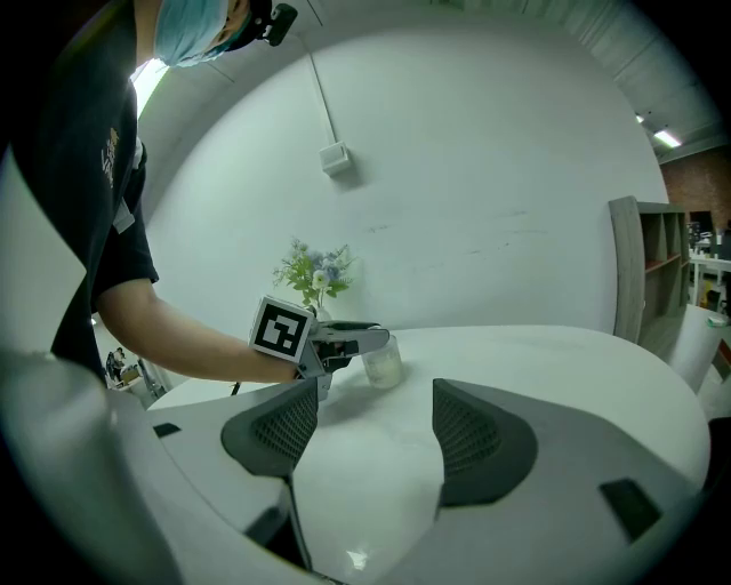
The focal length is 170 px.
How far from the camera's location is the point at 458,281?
1.603 feet

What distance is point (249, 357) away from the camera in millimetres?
192

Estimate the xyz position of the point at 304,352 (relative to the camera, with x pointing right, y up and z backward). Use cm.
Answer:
(-8.0, -7.8, -20.7)

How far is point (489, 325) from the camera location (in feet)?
1.578

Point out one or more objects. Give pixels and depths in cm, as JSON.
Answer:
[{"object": "bottle", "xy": [383, 363], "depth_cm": 28.7}]

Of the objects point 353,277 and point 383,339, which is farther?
point 353,277

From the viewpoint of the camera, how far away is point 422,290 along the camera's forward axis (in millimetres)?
519

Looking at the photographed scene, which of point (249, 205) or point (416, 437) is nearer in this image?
point (416, 437)

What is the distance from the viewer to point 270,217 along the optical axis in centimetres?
60.9

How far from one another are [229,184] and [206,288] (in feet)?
1.966

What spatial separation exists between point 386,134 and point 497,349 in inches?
27.63

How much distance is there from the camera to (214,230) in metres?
0.712

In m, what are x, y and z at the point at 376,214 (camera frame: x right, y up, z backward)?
(0.029, 0.245, -0.514)

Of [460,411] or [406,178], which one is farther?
[406,178]

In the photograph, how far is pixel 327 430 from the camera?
24.1cm

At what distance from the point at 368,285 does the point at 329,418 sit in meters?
0.391

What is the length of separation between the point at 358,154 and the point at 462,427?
68.4 cm

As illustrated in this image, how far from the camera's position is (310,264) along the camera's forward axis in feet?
1.505
